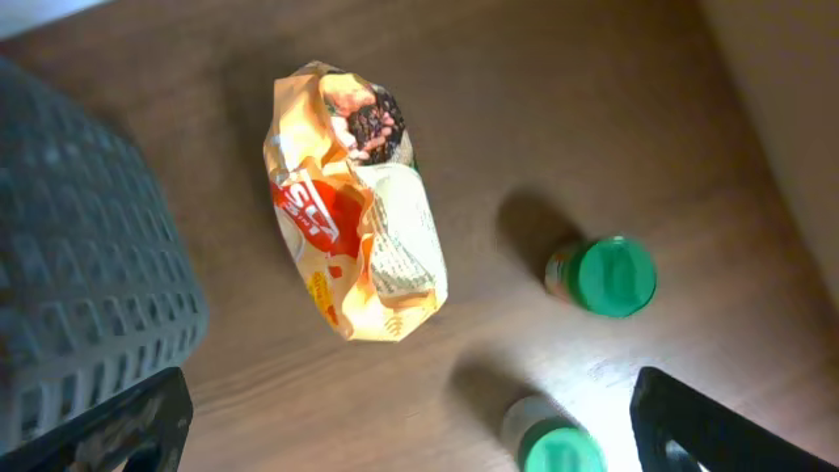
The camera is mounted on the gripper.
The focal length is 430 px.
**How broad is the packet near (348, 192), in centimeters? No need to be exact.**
11

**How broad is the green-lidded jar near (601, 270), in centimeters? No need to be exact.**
6

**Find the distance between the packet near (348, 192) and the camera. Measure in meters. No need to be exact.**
0.29

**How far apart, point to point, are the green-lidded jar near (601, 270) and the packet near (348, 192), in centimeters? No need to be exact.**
21

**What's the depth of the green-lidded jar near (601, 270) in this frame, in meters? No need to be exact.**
0.34

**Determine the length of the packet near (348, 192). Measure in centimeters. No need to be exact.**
18

